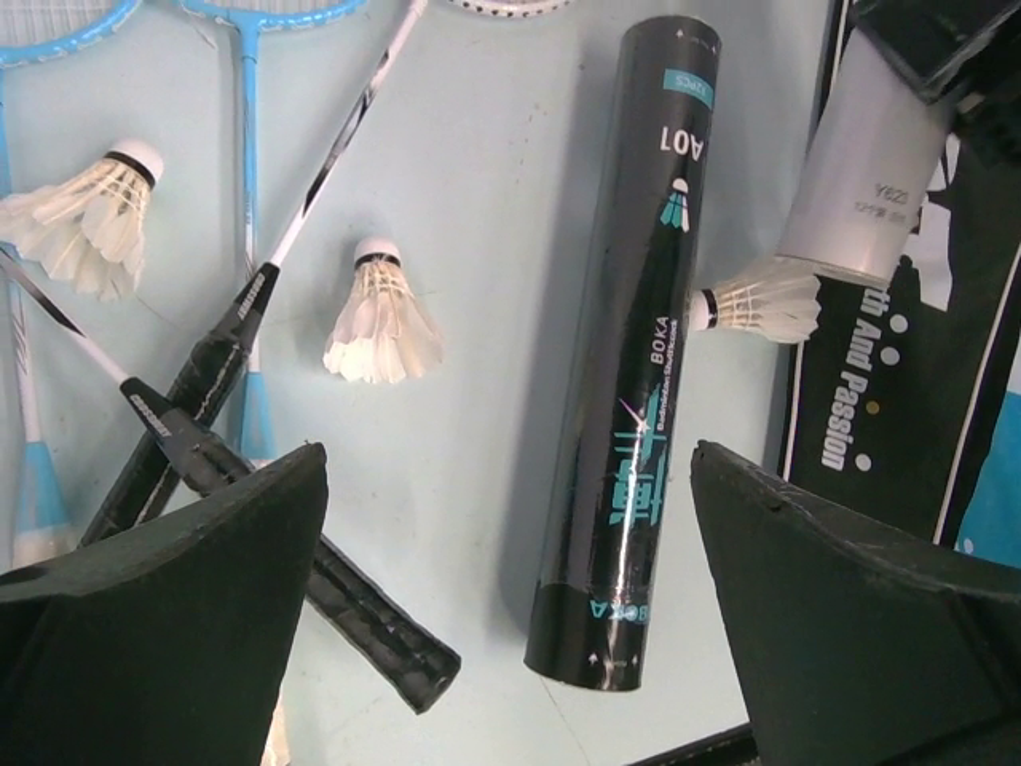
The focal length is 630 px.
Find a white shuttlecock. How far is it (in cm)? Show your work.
Position in the image: (385, 342)
Edge pixels: (347, 303), (439, 332)
Span in the image = sqrt((439 - 347)^2 + (332 - 303)^2) = 96 px
True span: about 5.1 cm
Distance = focal length * true span / span in the image = 630 * 5.1 / 96 = 33.5 cm
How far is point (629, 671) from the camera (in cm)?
32.3
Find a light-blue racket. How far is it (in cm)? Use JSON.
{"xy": [40, 31], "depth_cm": 34.3}
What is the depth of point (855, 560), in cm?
8.1
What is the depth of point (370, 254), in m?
0.35
